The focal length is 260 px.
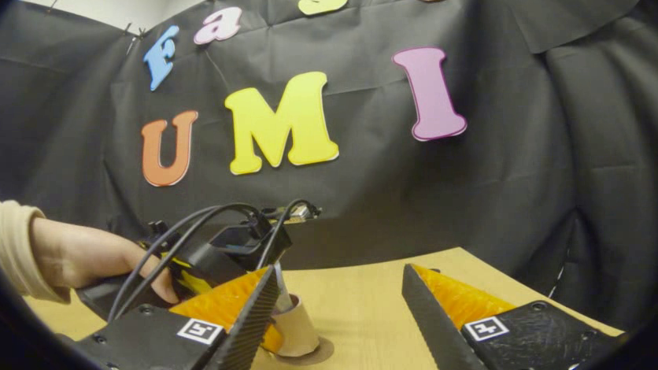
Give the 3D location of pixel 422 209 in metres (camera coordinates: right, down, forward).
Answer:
(0.245, 0.079, 0.634)

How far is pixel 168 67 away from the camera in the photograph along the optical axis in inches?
35.61

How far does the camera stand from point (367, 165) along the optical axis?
65.4 centimetres

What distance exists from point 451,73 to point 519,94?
0.720ft

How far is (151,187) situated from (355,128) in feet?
2.638

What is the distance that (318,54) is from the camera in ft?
2.387

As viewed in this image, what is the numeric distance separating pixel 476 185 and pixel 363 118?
0.375 metres

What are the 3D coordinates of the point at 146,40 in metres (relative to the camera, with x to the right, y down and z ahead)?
(-1.182, -0.960, 0.996)

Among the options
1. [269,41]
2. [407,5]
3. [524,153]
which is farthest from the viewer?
[269,41]

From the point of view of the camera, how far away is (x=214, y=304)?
0.100 meters

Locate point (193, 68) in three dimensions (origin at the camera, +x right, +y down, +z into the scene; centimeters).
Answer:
(-59.6, -54.0, 85.8)

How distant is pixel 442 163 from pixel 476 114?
181 mm

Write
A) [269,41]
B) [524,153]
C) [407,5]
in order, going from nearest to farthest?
[524,153] → [407,5] → [269,41]

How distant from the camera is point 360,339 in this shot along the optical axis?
0.334 m

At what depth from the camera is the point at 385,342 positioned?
0.312 m

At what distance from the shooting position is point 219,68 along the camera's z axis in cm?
82.3

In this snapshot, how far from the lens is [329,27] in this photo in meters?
0.725

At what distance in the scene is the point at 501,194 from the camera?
0.564m

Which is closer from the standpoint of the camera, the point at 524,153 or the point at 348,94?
the point at 524,153

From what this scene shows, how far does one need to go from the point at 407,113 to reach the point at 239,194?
0.553 m

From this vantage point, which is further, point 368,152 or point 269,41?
point 269,41

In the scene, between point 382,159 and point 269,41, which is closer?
point 382,159

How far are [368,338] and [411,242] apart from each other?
0.370 metres
